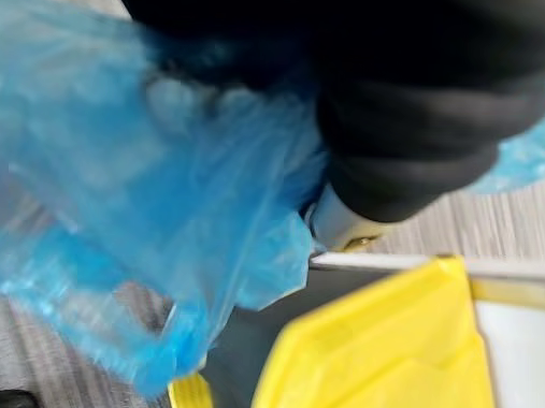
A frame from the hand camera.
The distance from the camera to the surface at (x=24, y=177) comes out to 9 centimetres.
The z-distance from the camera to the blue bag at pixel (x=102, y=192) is 9 centimetres.
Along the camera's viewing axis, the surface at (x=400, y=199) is 7 centimetres out.
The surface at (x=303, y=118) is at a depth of 8 centimetres.
